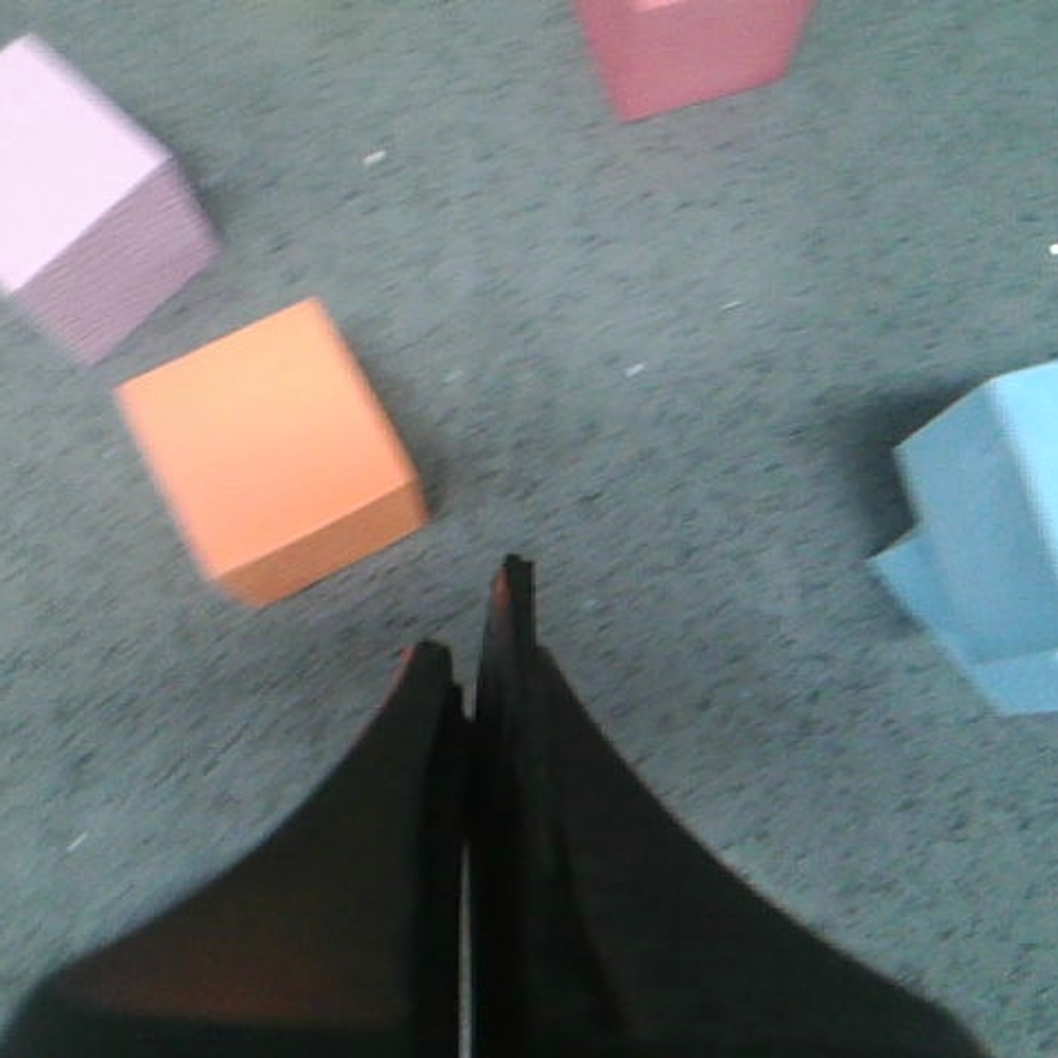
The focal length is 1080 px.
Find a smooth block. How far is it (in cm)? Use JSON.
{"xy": [281, 468], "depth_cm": 28.8}
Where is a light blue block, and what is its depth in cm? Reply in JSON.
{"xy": [1050, 486], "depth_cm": 22.9}
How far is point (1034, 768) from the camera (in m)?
0.326
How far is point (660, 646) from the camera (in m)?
0.336
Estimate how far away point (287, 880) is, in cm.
7.3
